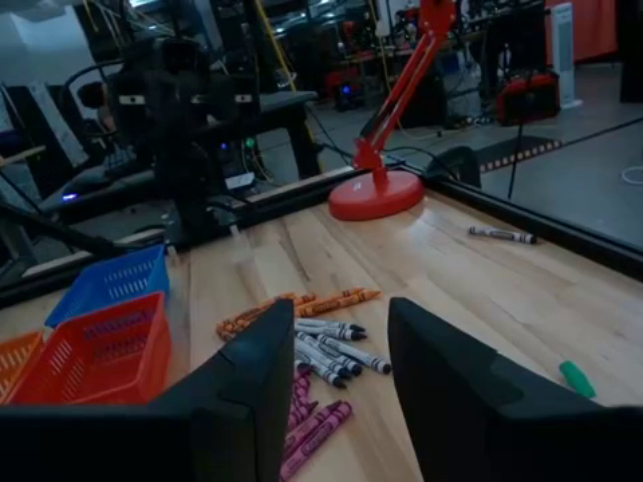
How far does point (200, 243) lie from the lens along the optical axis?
0.713 m

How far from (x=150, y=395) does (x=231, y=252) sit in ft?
1.087

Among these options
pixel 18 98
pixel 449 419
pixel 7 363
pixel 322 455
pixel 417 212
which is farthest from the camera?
pixel 18 98

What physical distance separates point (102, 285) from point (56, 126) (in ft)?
11.020

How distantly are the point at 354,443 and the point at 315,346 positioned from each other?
0.354 ft

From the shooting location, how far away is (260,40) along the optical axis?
1.302m

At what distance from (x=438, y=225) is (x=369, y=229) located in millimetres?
93

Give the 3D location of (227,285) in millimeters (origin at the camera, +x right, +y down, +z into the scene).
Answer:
(-120, 57, 548)

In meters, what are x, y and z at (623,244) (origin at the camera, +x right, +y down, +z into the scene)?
(0.267, 0.003, 0.393)

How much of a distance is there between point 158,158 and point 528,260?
0.515m

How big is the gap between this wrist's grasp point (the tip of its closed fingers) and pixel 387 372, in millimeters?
247

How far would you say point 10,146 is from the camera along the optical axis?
256.1cm

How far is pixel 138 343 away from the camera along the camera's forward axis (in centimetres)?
44.4

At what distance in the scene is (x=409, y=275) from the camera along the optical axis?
18.37 inches

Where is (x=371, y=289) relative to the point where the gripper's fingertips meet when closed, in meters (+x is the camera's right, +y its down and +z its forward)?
(0.046, 0.032, 0.349)

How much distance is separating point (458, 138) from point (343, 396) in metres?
3.795

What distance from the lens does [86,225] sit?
41.55 inches

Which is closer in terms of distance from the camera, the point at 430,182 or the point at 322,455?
the point at 322,455

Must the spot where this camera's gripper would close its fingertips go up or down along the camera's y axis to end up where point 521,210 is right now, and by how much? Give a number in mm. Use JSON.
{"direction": "up", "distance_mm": 53}

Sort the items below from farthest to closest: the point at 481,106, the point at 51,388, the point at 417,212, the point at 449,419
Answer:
the point at 481,106 → the point at 417,212 → the point at 51,388 → the point at 449,419

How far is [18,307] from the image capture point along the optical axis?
0.651 m

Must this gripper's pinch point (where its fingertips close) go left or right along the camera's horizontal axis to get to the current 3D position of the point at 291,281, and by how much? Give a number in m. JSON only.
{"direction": "left", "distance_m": 0.042}

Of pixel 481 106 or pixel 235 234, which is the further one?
pixel 481 106

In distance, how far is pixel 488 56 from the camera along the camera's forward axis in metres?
4.119

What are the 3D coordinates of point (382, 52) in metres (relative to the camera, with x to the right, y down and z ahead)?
(0.669, -2.083, 4.848)

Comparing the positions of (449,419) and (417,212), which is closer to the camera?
(449,419)

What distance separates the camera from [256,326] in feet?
0.286
